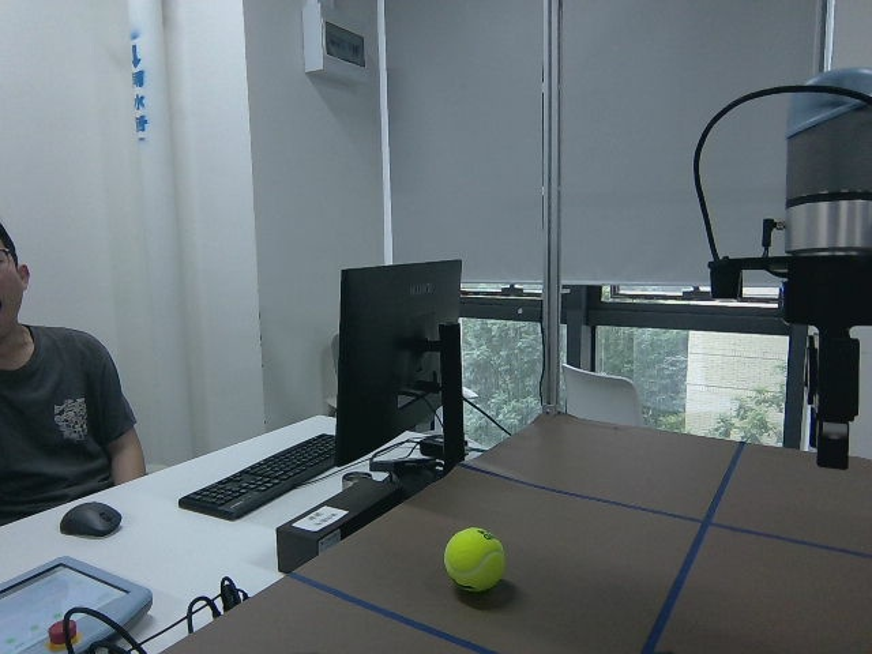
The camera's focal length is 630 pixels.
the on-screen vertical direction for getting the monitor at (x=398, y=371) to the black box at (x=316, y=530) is down
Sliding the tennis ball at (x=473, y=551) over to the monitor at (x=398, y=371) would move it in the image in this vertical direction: up.
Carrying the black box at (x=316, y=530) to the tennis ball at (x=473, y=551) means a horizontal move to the right in the frame.
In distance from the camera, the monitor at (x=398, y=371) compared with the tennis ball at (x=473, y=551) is farther.
